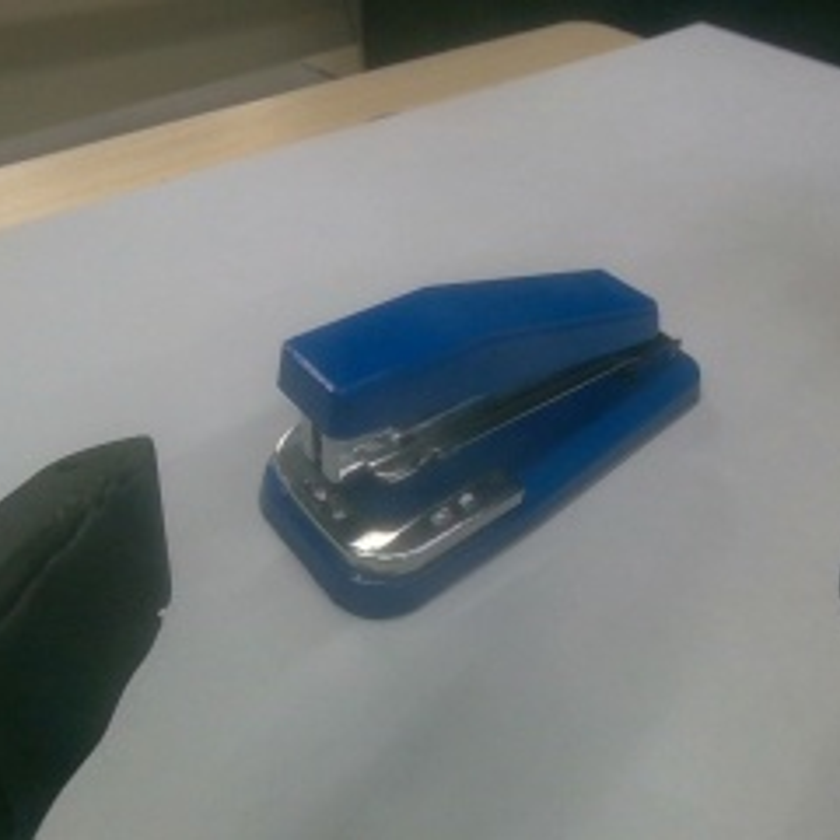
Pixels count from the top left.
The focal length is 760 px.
the blue stapler tip-to-tip length ... 0.116 metres.
